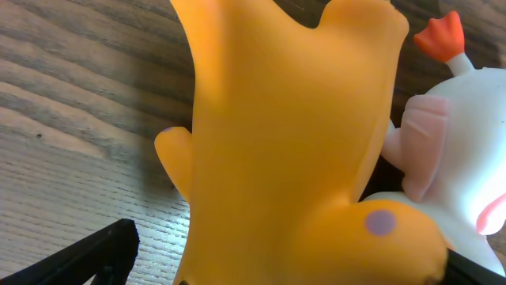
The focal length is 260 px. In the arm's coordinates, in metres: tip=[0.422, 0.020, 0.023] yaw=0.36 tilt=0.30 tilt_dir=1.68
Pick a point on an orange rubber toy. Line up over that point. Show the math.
Orange rubber toy: pixel (285, 150)
Going straight down, the gripper lands at: (252, 234)
Offset right in the picture: about 0.008 m
Offset up in the picture: about 0.035 m
Picture right, in the arm's axes = (cos(yaw), sin(yaw)) = (cos(0.36), sin(0.36)) = (0.936, 0.352)
Picture up, in the arm's axes = (-sin(yaw), cos(yaw)) = (-0.352, 0.936)
Move = offset right * picture right + offset up * picture up = 0.008 * (0.936, 0.352) + 0.035 * (-0.352, 0.936) = (-0.005, 0.036) m
Target = tip + move = (0.422, 0.020) + (-0.005, 0.036) = (0.417, 0.056) m
Distance to move = sqrt((-0.005)^2 + 0.036^2) = 0.036 m
Already lined up (within 0.02 m)? 0.036 >= 0.02, so no
